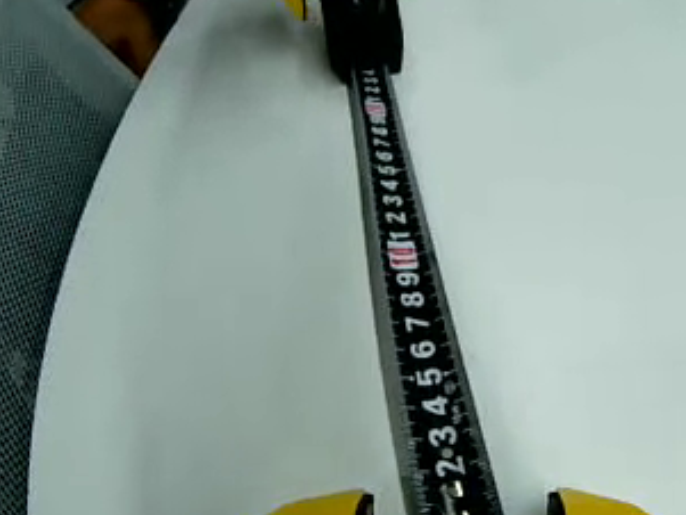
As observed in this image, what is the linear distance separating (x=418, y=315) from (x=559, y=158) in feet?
0.347

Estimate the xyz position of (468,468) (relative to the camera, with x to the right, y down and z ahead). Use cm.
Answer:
(3.4, 6.2, 12.9)

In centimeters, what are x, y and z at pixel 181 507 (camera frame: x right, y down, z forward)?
(-6.4, 8.9, 15.3)

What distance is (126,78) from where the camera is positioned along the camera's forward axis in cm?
37.5

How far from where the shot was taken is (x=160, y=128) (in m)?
0.321

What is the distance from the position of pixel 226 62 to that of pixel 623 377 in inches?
13.80

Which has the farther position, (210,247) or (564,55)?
(564,55)

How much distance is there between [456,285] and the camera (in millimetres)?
180

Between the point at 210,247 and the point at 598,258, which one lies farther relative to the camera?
the point at 210,247

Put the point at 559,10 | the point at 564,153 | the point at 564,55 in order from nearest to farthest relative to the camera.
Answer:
the point at 564,153
the point at 564,55
the point at 559,10

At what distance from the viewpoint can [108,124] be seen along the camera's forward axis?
360 mm

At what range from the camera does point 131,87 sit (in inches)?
14.90

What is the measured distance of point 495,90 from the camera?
0.818ft

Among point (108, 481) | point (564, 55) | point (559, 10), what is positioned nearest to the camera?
point (108, 481)

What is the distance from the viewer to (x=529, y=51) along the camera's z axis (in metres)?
0.267

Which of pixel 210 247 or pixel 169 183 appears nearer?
pixel 210 247

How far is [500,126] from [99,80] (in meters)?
0.326

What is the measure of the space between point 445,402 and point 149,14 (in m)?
1.162

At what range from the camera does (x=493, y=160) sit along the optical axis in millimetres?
215

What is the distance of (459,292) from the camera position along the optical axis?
0.585ft

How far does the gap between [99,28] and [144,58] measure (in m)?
0.138

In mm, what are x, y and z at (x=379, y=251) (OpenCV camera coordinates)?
(14, -2, 189)

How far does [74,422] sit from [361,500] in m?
0.156
